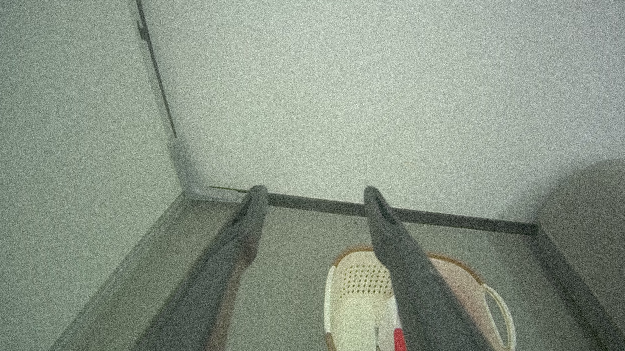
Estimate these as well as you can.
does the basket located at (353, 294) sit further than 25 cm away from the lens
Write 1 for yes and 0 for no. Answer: 1
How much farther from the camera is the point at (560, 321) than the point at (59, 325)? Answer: Estimated 12 cm.
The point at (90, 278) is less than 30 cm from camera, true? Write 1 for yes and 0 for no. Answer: 0
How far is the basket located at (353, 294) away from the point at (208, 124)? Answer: Best guess: 57 cm.
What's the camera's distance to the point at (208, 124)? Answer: That's 66 cm.
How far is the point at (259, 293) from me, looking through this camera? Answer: About 55 cm from the camera.
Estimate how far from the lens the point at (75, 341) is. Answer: Close to 41 cm.
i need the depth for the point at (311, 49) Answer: 53 cm from the camera.
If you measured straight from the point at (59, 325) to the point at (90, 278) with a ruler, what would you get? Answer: Around 9 cm.
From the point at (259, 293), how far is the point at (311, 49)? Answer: Somewhere around 56 cm.
